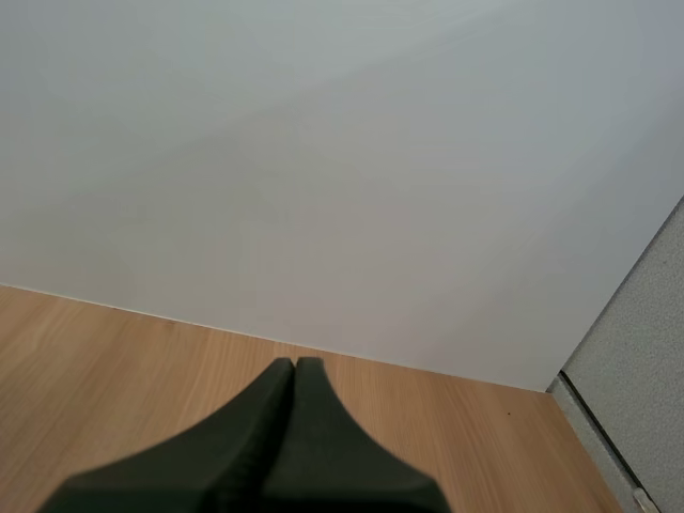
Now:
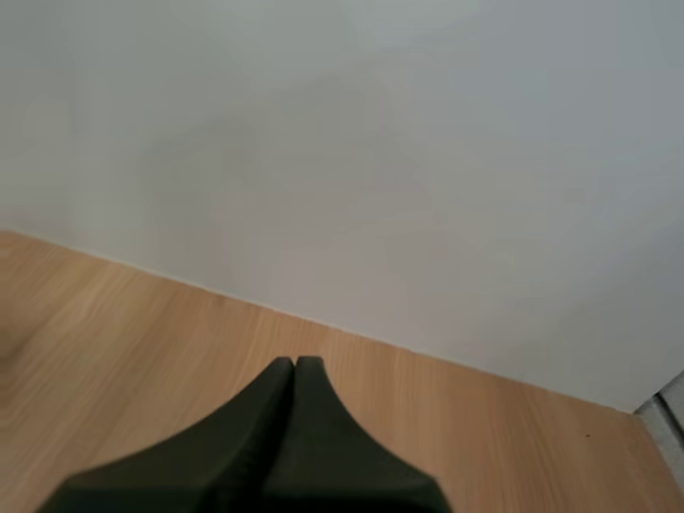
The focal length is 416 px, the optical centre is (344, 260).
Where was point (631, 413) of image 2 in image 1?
[543, 392]
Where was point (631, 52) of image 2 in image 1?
[487, 95]
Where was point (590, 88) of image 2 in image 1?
[463, 121]
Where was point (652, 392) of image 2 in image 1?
[557, 371]
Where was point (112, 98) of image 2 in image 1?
[63, 144]
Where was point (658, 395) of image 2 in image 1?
[562, 372]
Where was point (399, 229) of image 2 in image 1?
[328, 245]
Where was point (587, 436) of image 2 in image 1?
[508, 414]
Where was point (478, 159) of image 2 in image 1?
[386, 181]
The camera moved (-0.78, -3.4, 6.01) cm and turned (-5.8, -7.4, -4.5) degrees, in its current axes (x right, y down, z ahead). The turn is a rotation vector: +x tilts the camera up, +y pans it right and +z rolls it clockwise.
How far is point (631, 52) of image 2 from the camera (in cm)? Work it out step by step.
Match in image 1: (487, 95)
Lens distortion: small
Corrected for the turn = (487, 95) rotated by (5.8, 7.4, 4.5) degrees = (575, 48)
Shift in x = 575 - 631 = -56 px
Pixels from centre = 575 - 344 = 231 px
Depth = (focal length · move right - pixels from centre · move ahead) / shift = (416 · (-0.78) - 231 · 6.01) / (-56) = (-324.48 - 1388.31) / (-56) = -1712.79 / (-56) = 30.6 cm
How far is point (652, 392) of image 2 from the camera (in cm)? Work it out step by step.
Match in image 1: (557, 371)
Lens distortion: small
Corrected for the turn = (557, 371) rotated by (5.8, 7.4, 4.5) degrees = (615, 353)
Shift in y = 353 - 392 = -39 px
Pixels from centre = 353 - 260 = 93 px
Depth = (focal length · move down - pixels from centre · move ahead) / shift = (416 · (-3.4) - 93 · 6.01) / (-39) = (-1414.4 - 558.93) / (-39) = -1973.33 / (-39) = 50.6 cm
